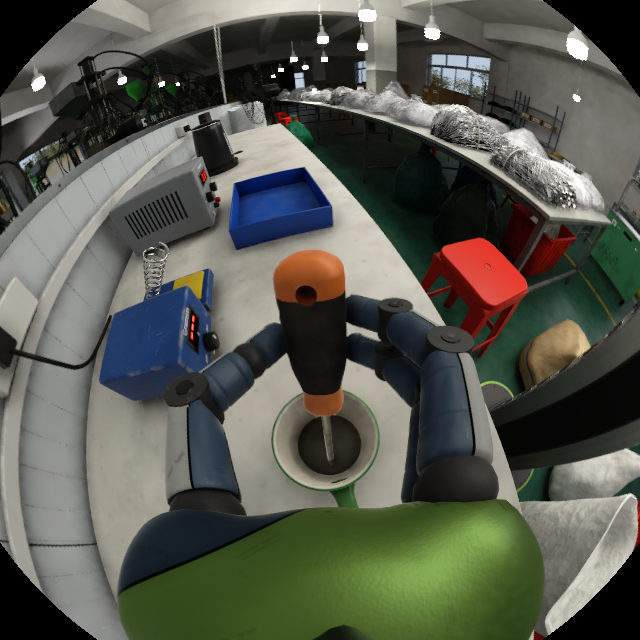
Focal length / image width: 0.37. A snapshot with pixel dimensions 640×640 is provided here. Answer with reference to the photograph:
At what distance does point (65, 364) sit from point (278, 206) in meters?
0.53

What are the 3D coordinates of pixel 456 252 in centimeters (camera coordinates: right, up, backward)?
(47.9, 23.7, -70.5)

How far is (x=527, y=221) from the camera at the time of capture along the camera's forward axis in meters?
1.11

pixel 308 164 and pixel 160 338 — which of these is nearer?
pixel 160 338

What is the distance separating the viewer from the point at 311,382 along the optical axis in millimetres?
122

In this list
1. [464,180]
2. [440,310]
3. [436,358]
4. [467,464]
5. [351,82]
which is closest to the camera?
[467,464]

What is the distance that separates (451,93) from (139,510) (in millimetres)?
8532

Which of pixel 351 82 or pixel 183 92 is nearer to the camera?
pixel 183 92

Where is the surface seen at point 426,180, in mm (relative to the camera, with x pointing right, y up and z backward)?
(872, 1142, -1551)

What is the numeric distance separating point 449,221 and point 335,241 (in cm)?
131.3

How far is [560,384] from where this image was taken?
33.1 centimetres

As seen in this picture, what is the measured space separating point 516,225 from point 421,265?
0.91 meters

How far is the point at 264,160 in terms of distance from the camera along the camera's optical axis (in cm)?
76.7

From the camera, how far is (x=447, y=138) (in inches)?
35.99

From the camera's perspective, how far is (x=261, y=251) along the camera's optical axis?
16.60 inches

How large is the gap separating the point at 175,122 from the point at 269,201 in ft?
3.59

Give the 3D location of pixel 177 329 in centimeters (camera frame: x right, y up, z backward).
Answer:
(-15.9, -1.1, -22.8)

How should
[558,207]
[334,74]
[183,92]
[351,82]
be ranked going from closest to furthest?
[558,207] → [183,92] → [351,82] → [334,74]

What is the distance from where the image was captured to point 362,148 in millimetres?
2978

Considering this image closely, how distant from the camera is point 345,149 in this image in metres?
2.96

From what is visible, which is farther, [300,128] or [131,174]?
[300,128]

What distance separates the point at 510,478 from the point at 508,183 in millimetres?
1059

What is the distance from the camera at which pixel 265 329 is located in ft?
0.38
